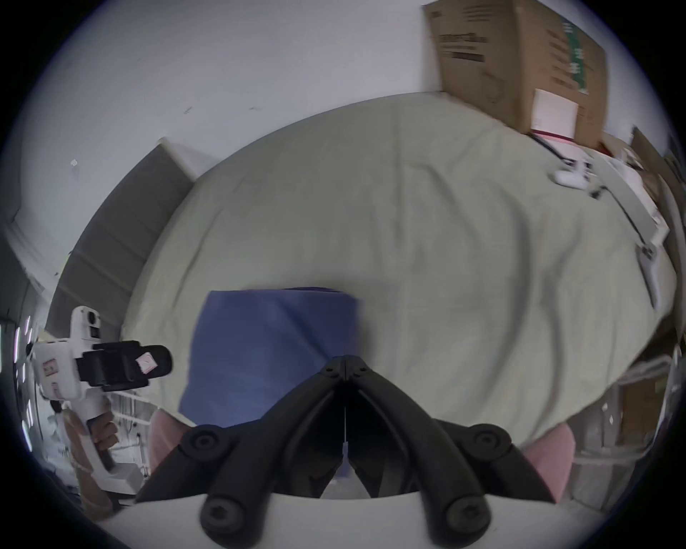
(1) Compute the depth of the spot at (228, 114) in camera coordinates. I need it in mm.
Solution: 711 millimetres from the camera.
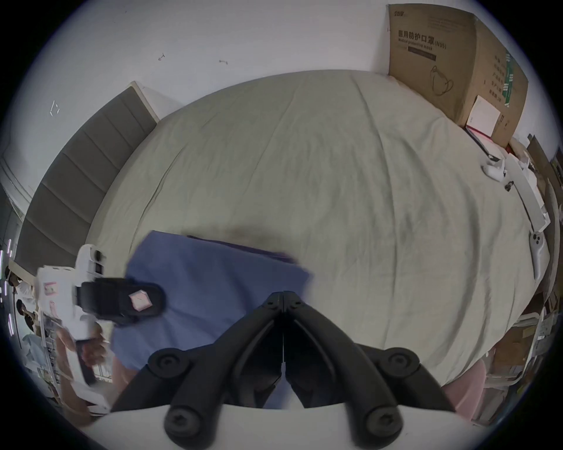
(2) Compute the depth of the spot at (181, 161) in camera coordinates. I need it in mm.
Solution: 356 millimetres from the camera.
